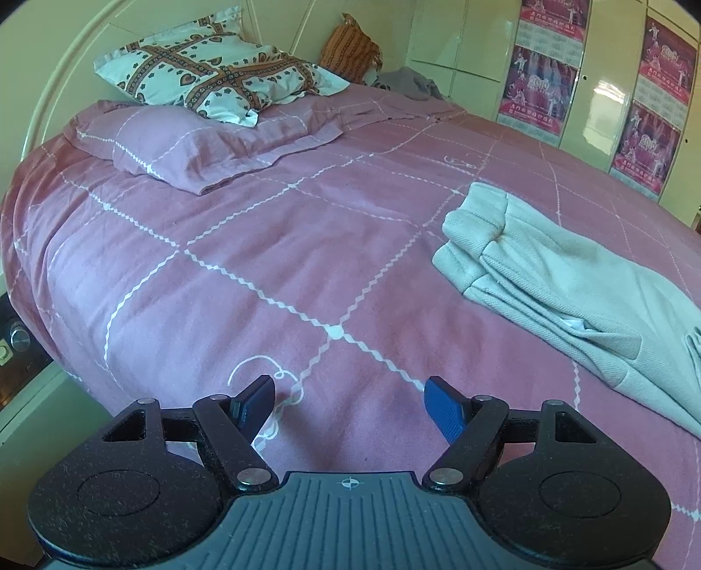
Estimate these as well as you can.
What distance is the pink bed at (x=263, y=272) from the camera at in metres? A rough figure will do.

0.24m

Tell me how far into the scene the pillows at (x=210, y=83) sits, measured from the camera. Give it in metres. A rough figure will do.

0.43m

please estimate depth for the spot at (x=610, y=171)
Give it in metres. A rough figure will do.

1.50m

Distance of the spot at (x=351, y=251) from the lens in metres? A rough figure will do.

0.27m

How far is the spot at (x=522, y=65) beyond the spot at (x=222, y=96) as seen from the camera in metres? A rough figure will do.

0.98m

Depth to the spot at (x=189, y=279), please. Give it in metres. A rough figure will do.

0.23m

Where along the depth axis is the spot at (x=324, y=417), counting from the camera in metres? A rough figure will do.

0.16m

